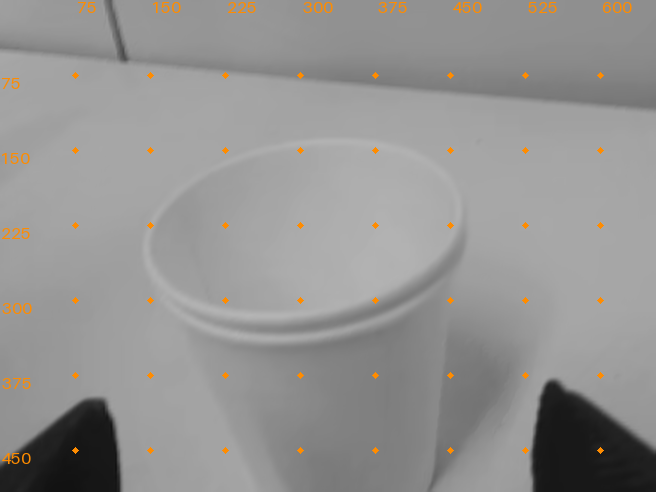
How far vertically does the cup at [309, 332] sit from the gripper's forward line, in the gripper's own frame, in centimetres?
up: 0.6 cm

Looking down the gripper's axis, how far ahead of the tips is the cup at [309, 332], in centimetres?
about 2.7 cm

